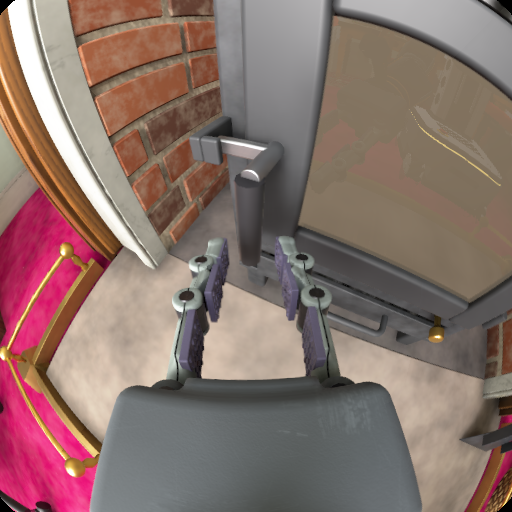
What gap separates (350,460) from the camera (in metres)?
0.026

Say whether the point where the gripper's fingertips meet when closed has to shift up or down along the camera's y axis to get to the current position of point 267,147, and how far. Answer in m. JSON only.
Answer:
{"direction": "up", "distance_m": 0.071}

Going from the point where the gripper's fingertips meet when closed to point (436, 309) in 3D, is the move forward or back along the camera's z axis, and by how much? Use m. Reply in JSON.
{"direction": "forward", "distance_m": 0.025}

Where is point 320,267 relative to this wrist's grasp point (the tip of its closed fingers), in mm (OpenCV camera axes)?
(80, 8, 106)

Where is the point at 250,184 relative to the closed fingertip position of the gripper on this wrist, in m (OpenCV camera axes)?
(0.000, -0.042, -0.034)

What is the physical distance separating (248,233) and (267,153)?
0.167 feet

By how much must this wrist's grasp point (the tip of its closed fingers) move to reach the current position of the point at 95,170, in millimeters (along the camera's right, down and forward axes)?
(-209, -118, 68)

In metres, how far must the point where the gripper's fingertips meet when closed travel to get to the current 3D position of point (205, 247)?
0.327

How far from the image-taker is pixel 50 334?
30.8 centimetres

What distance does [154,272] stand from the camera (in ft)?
1.365

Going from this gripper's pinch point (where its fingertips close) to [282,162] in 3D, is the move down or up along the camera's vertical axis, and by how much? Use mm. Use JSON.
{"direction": "up", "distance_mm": 69}

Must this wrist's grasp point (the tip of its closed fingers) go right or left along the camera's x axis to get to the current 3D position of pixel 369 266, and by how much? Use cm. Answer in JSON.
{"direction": "right", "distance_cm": 10.5}

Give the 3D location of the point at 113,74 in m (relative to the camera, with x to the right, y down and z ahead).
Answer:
(-0.177, -0.226, 0.150)

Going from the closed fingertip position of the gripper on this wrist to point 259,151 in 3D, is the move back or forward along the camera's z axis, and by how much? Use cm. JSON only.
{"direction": "back", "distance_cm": 2.1}

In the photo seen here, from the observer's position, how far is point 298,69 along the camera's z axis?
0.078 metres

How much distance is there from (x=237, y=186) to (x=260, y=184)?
0.039ft

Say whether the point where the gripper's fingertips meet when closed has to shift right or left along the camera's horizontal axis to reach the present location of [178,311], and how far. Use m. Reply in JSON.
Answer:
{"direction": "left", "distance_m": 0.033}

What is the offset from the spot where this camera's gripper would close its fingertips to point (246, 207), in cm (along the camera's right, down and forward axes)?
(-0.2, -3.2, -2.5)

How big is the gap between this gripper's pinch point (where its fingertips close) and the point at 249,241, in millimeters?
15

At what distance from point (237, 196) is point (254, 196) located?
1.0cm
